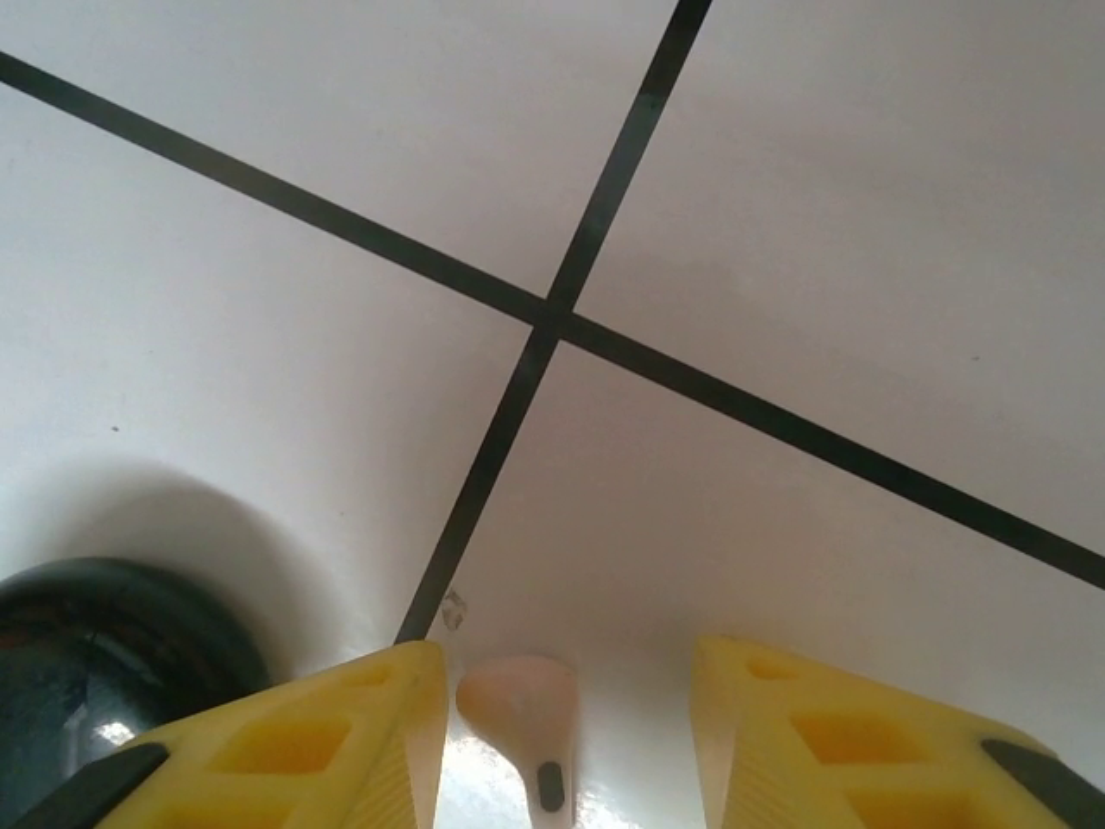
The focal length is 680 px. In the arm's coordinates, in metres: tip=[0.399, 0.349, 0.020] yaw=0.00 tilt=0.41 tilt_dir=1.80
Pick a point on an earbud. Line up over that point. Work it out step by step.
Earbud: pixel (518, 695)
Where the gripper would land: (569, 659)
Gap right in the image ≈ -0.007 m
Gap up in the image ≈ -0.004 m
Image right, in the arm's axes = (cos(yaw), sin(yaw)) = (cos(0.00), sin(0.00)) = (1.000, 0.000)
Image up, in the arm's axes = (-sin(yaw), cos(yaw)) = (0.000, 1.000)
Move = gap right · image right + gap up · image up = -0.007 · (1.000, 0.000) + (-0.004) · (0.000, 1.000) = (-0.007, -0.004) m
Goal = tip + move = (0.399, 0.349) + (-0.007, -0.004) = (0.392, 0.345) m
Distance to move = √((-0.007)² + (-0.004)²) = 0.008 m
Already lined up (within 0.02 m)? 0.008 < 0.02, so yes
